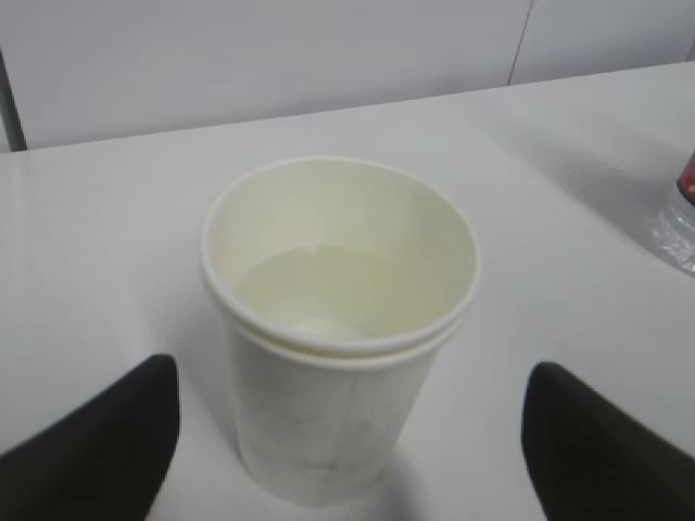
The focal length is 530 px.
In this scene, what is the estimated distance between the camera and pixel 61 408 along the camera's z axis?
0.18 meters

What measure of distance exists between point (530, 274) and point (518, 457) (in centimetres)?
10.5

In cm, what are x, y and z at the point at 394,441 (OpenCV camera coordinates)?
(1.5, 6.4, 17.2)

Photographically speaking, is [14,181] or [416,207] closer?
[416,207]

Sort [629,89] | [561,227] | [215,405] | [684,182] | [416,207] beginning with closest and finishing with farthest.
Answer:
[416,207] < [215,405] < [684,182] < [561,227] < [629,89]

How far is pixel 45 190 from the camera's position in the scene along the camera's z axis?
0.916 ft

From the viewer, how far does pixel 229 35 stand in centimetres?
33.7

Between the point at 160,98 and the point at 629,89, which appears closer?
the point at 160,98

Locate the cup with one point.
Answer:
(338, 359)

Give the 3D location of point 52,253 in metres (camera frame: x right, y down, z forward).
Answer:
(-0.132, 0.005, 0.241)

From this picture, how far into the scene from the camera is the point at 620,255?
0.29 metres

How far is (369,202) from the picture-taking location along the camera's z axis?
163mm

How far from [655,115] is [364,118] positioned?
25.1cm

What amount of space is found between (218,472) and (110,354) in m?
0.07

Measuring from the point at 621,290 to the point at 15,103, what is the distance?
1.105 feet

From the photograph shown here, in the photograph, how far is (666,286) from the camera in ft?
0.89

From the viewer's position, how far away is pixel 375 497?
16.7 centimetres

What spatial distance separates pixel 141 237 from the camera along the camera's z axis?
257mm
